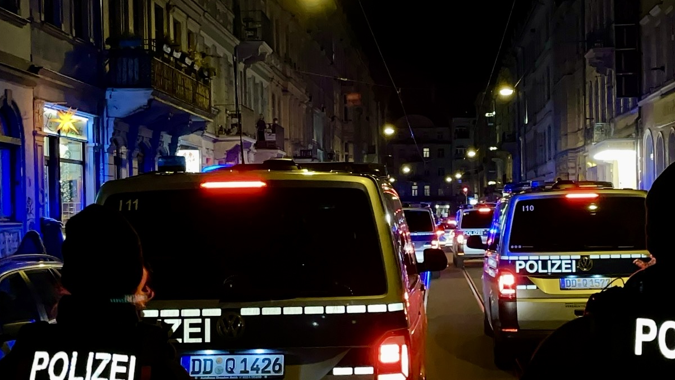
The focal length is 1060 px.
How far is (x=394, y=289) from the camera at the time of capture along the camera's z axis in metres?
5.65

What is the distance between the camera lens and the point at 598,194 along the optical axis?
11483 mm

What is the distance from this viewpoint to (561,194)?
455 inches

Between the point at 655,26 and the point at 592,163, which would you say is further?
the point at 592,163

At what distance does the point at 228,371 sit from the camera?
5565 millimetres

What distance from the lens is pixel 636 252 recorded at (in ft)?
35.9

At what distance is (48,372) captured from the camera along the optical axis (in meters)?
2.57

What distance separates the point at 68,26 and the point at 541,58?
148 ft

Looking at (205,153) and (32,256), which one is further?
(205,153)

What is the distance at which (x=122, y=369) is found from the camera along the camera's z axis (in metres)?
2.53

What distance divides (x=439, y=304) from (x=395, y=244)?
14.4 meters

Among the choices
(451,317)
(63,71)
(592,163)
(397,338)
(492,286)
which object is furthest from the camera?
(592,163)

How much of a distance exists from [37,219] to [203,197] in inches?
688

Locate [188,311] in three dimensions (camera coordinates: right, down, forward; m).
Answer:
(-0.80, 0.65, 5.68)

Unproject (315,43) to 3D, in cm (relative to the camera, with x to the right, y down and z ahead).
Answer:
(-135, -913, 6639)

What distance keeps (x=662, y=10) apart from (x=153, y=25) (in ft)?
53.6

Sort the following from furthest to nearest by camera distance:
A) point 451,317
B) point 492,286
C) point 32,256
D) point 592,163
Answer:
point 592,163 > point 451,317 > point 492,286 > point 32,256

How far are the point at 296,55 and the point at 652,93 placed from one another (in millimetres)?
25959

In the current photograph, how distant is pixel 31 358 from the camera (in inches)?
102

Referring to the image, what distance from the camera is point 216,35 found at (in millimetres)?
38882

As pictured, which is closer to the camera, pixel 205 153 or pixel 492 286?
pixel 492 286

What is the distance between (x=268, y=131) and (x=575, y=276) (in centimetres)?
3553

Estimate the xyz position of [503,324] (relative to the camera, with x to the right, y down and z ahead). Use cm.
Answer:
(179, 145, 1139)
